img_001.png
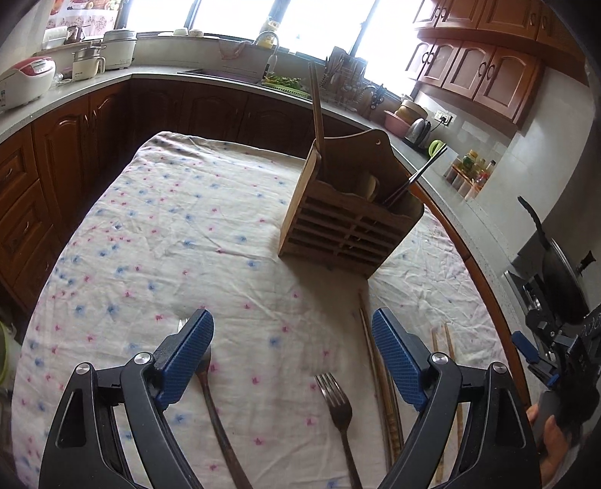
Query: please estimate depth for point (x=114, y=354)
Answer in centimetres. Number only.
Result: 14.2
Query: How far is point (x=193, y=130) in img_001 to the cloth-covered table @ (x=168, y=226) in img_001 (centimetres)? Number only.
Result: 112.2
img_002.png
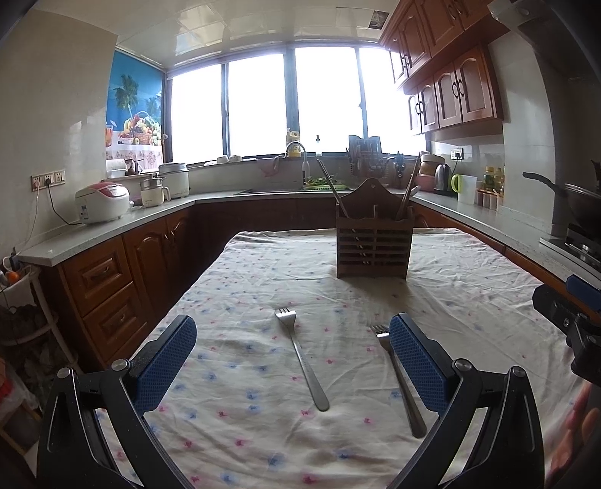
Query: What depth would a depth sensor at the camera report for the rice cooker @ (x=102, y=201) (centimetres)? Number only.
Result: 86.7
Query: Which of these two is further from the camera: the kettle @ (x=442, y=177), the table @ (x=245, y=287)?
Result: kettle
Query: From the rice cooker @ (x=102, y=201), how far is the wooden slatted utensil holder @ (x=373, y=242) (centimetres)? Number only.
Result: 124.3
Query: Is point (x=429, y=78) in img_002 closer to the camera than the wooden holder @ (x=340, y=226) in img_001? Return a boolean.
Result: false
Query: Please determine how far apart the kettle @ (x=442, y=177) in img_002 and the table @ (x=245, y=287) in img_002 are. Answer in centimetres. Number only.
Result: 156.0
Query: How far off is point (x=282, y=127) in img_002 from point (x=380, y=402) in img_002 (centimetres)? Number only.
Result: 224.1
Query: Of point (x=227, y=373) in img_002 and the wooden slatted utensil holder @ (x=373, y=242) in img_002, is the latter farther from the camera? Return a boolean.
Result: true
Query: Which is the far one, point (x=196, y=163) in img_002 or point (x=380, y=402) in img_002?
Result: point (x=196, y=163) in img_002
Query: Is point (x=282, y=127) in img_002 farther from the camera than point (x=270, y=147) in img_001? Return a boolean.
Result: true
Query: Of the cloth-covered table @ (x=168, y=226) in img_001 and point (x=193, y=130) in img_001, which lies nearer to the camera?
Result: cloth-covered table @ (x=168, y=226) in img_001
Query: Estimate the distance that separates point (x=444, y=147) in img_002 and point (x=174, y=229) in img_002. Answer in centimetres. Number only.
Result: 220.6
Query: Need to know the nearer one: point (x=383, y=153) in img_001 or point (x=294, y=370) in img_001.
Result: point (x=294, y=370) in img_001
